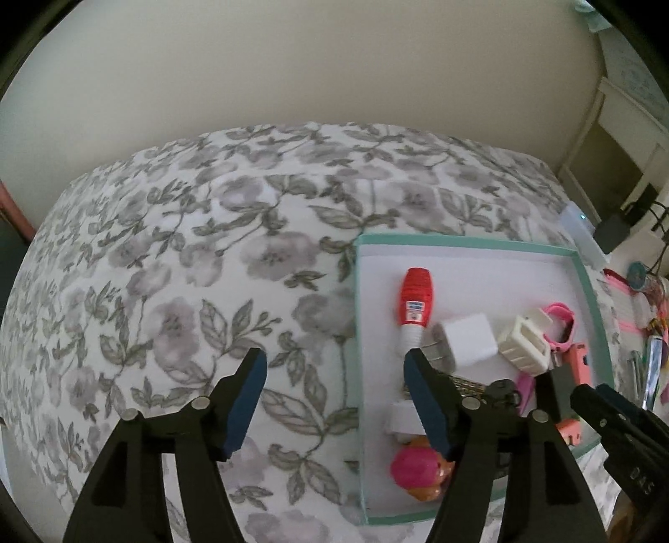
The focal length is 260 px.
closer to camera: the point at <343, 351> or the point at <300, 142>? The point at <343, 351> is nearer.
Work out how far the point at <391, 411> is from the camera's viewpoint. A rough figure will do. Around 15 cm.
Between the point at <178, 452> and the point at <300, 142>, how far is it? A rough figure will do. approx 39 cm
Between the point at <177, 325> and the point at <343, 351>, how far is it? A rough figure will do. Somewhere around 16 cm.
depth of the point at <301, 461>
A rough figure will do. About 16 cm.
What's the depth of the point at <177, 325> in this frame? A rough figure will do. Its depth is about 21 cm.
How far is the point at <185, 450> away from the point at <301, 461>? A rough figure will do. Roughly 14 cm in a straight line.
Compute the depth of the point at <178, 452> in camera coordinates. A rough figure will do. Somewhere near 5 cm.
